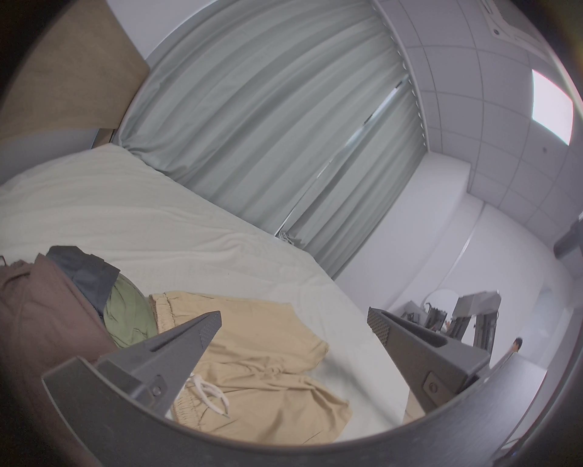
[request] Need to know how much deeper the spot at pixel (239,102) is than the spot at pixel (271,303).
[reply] 0.257 metres.
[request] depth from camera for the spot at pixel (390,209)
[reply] 2.120 metres.
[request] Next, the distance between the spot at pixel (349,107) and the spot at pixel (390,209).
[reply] 1.598 metres.
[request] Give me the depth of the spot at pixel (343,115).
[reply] 1.116 metres.
